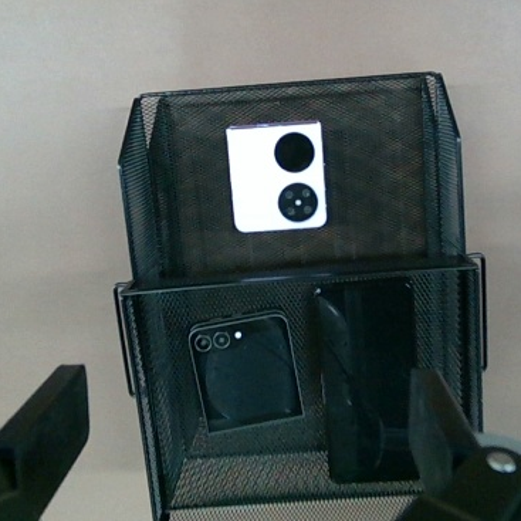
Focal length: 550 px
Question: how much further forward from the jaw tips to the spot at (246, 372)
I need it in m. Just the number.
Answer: 0.225

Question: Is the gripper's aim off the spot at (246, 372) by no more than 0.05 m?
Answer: no

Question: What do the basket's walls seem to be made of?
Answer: They seem to be made of black metal mesh.

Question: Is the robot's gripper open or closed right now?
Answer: The gripper is open.

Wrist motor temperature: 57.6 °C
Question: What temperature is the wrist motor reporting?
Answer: The wrist motor is reporting 57.6 °C.

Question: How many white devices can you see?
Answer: There is one white device.

